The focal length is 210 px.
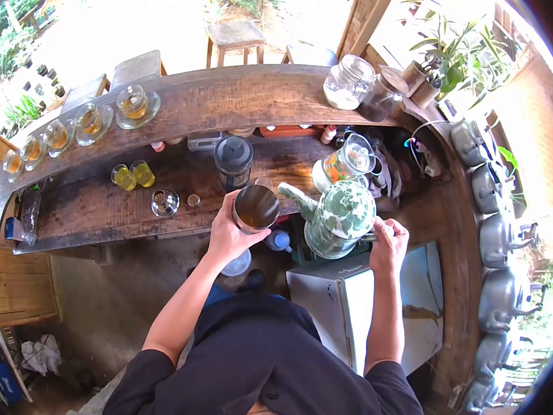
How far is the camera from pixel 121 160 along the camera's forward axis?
0.575 metres

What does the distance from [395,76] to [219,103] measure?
1.666 ft

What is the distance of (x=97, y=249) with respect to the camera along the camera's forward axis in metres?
1.159

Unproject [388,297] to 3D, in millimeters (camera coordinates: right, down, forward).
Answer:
(215, 169, 340)

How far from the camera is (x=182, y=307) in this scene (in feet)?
1.125

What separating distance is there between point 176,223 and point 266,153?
35.1 cm

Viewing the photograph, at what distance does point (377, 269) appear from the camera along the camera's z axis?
360mm

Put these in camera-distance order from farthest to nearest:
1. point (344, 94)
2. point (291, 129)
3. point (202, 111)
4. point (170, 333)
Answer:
1. point (291, 129)
2. point (344, 94)
3. point (202, 111)
4. point (170, 333)

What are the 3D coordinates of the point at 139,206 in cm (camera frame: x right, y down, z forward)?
(-41.2, -0.2, 55.0)

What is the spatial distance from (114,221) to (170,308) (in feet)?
1.248

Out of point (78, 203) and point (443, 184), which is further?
point (443, 184)

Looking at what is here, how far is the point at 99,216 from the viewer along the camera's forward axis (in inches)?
20.28

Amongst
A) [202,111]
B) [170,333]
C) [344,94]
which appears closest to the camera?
[170,333]

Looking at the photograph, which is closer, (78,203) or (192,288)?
(192,288)

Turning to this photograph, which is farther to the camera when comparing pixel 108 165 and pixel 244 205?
pixel 108 165

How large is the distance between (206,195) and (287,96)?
1.222ft

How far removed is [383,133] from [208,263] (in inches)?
28.39

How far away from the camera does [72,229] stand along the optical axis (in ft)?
1.567

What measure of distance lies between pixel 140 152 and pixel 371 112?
770mm

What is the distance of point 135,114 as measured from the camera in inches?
16.67

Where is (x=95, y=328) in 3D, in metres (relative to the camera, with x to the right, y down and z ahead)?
(-1.522, 1.063, 1.098)

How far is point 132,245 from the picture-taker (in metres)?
1.292

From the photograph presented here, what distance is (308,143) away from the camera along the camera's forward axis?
0.700 meters
